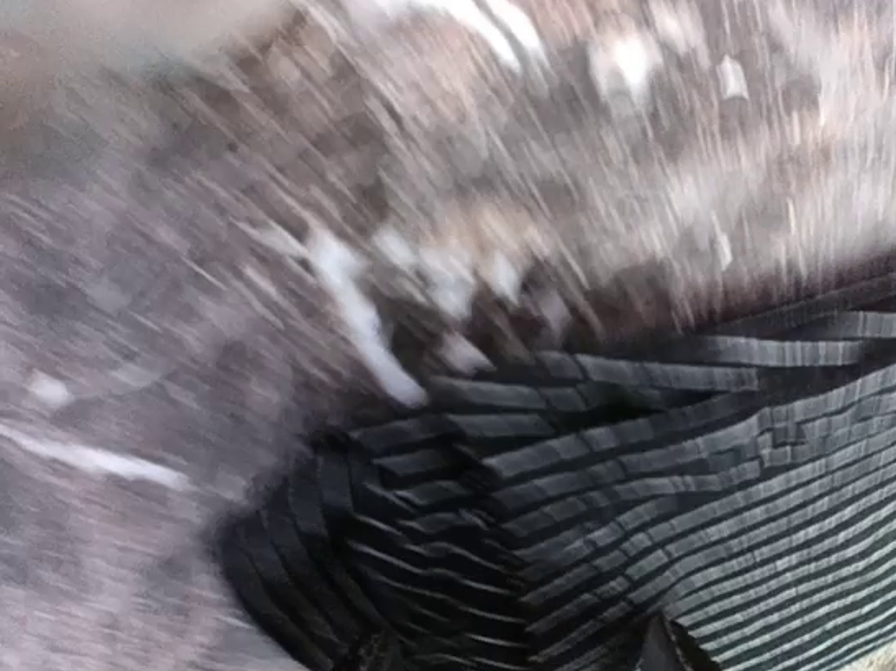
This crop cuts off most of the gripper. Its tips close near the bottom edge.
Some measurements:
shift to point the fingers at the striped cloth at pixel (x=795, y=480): right: 0.056 meters, up: 0.021 meters
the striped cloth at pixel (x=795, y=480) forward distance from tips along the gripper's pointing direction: 0.022 meters
